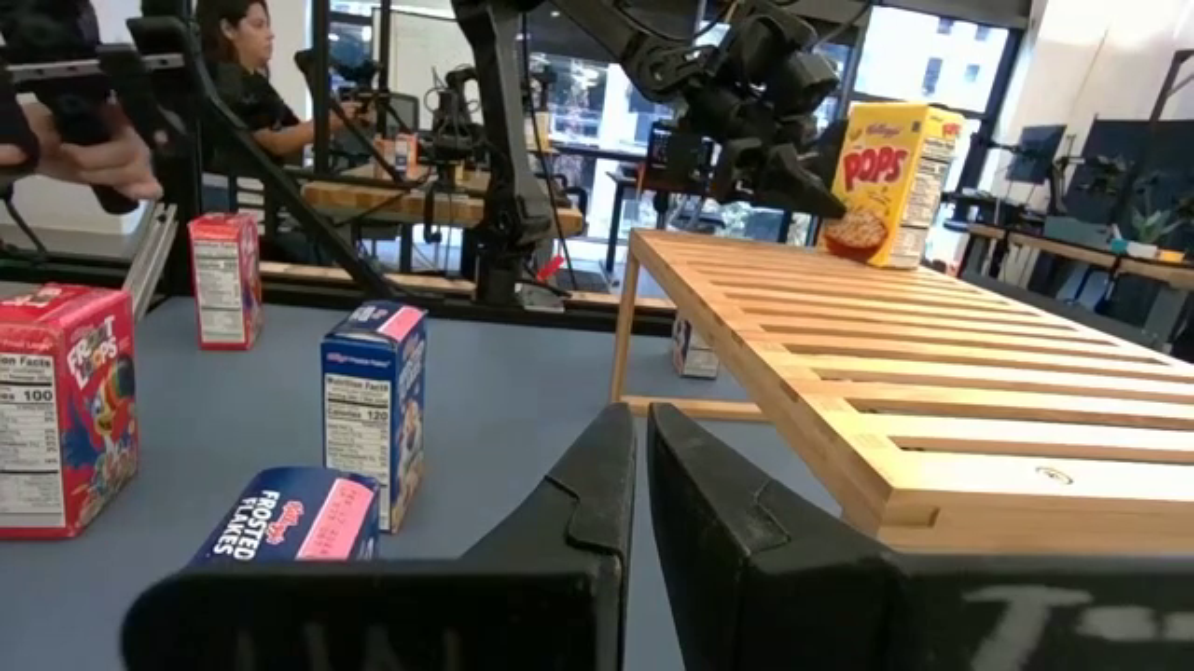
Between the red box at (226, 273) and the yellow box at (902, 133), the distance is 57.9 centimetres.
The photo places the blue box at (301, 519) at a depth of 17.8 centimetres.
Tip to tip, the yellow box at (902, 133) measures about 11.8 centimetres.
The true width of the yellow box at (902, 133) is 8.4 centimetres.
